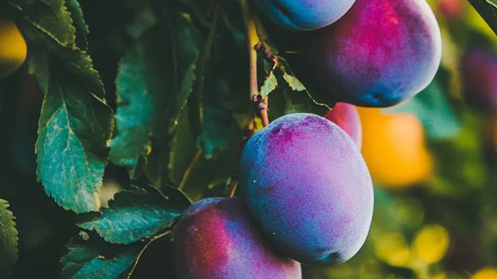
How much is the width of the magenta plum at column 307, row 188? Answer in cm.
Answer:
Approximately 4.6 centimeters.
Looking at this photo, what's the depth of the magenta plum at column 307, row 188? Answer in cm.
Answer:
That's 32.8 centimeters.
